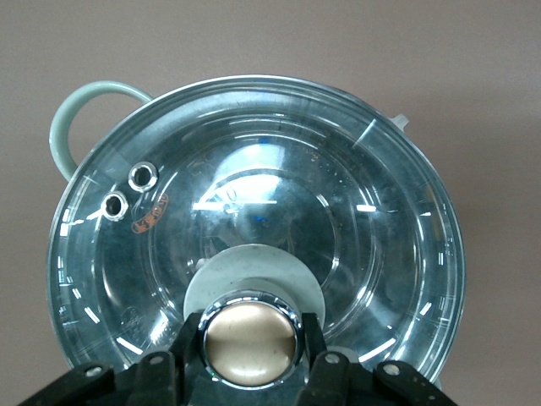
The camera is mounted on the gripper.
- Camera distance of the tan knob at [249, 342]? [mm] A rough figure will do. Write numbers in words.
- one hundred thirty-one millimetres
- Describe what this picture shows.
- A robot's black gripper is at the knob of a clear glass lid on a pot with a light green handle, seen from above against a plain brownish surface.
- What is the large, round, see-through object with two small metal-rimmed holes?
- It is a glass lid.
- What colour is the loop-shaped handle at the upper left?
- The handle is pale green.
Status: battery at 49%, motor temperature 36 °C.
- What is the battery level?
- 49%
